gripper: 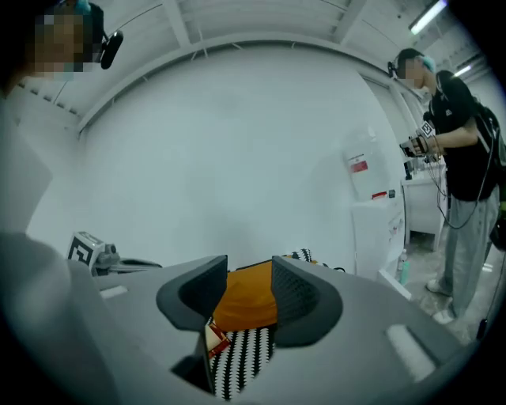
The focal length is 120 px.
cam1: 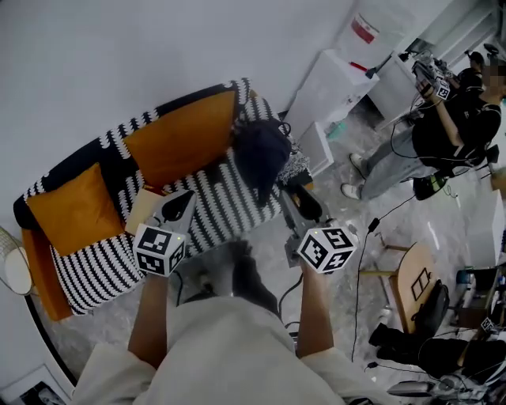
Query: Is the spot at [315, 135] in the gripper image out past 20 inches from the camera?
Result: Yes
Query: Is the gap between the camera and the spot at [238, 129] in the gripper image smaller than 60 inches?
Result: Yes
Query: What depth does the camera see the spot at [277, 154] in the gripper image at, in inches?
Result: Close to 32.2 inches.
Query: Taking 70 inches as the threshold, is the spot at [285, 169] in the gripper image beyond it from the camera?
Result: No
